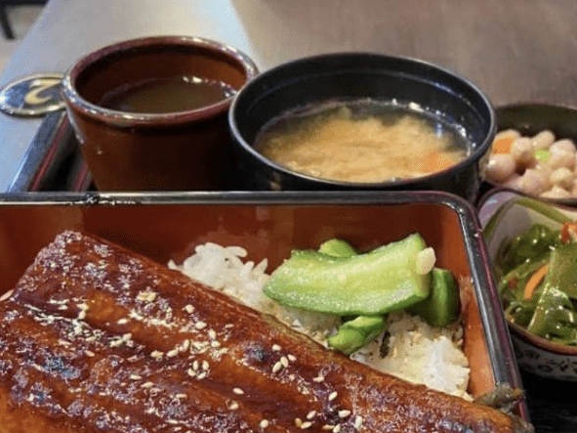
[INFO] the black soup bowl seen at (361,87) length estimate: 10.9 cm
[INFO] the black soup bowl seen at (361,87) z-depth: 46.8 cm
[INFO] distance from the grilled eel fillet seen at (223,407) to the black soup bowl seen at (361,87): 19.7 cm
